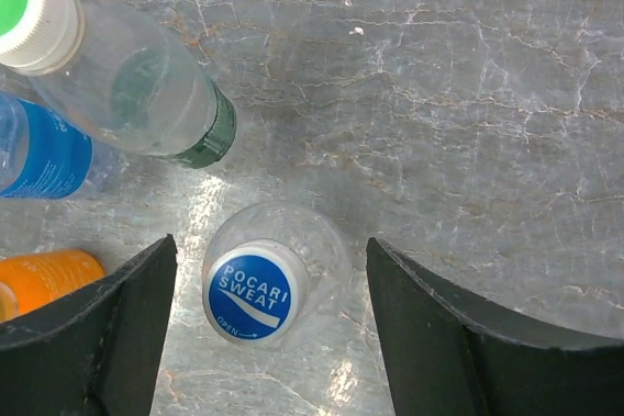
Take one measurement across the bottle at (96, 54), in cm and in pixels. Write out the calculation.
Physical span ≈ 5.0 cm
Edges: (59, 111), (128, 7)
Apparent span = √((128 − 59)² + (111 − 7)²) = 125 px
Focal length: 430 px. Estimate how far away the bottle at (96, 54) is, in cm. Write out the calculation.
Depth = focal length × physical span ÷ apparent span = 430 × 5.0 ÷ 125 = 17.2 cm
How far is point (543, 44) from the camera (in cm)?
31.8
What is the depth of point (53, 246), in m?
0.361
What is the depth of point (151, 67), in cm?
17.7
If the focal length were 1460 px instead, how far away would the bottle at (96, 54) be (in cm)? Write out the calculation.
Depth = focal length × physical span ÷ apparent span = 1460 × 5.0 ÷ 125 = 58.4 cm
